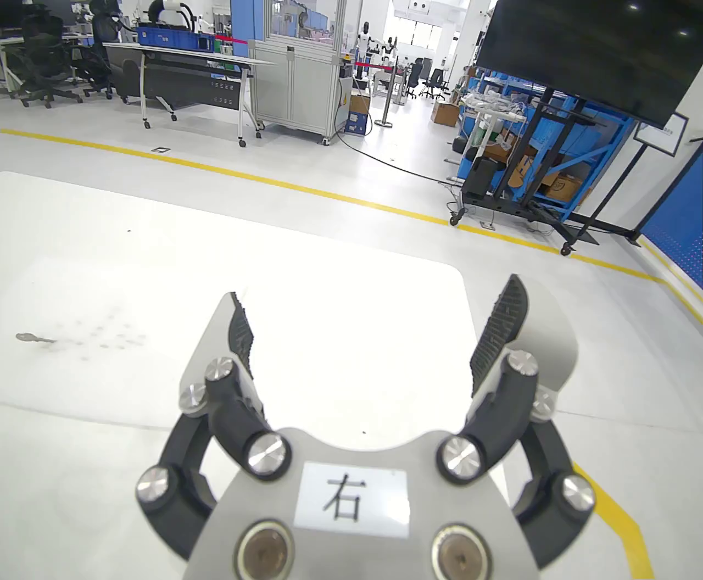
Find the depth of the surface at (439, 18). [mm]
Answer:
5072 mm
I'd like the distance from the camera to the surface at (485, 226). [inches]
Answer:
86.5 in
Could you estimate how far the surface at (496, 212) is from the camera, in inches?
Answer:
96.0 in
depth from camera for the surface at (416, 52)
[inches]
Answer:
218.8 in
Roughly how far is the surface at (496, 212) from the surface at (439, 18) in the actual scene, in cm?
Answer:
538.9 cm
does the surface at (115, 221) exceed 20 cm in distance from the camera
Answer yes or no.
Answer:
yes
